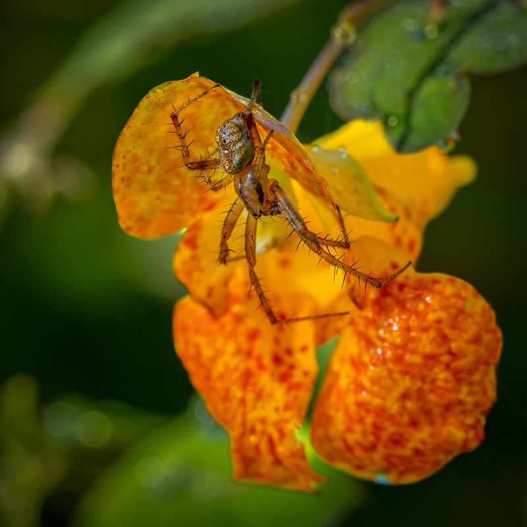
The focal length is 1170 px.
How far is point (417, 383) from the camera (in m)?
0.061
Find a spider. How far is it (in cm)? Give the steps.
Pixel: (257, 194)
Endpoints: (190, 99), (342, 313)
Size in the image = sqrt((342 - 190)**2 + (313 - 99)**2) = 262 px
Real size ~ 1.4 cm
Distance from the camera = focal length * real size / size in the image = 1170 * 1.4 / 262 = 6.3 cm
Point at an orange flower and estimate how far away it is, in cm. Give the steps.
Pixel: (383, 336)
Endpoints: (152, 92), (445, 461)
Size in the image = sqrt((445 - 152)**2 + (461 - 92)**2) = 471 px
Real size ~ 2.6 cm
Distance from the camera = focal length * real size / size in the image = 1170 * 2.6 / 471 = 6.5 cm
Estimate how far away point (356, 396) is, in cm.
6.2
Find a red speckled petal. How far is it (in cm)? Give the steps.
Pixel: (410, 381)
Endpoints: (352, 471), (467, 284)
Size in the image = sqrt((467 - 352)**2 + (471 - 284)**2) = 220 px
Real size ~ 1.2 cm
Distance from the camera = focal length * real size / size in the image = 1170 * 1.2 / 220 = 6.4 cm
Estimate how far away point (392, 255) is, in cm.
6.4
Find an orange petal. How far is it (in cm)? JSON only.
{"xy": [161, 164], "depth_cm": 6.2}
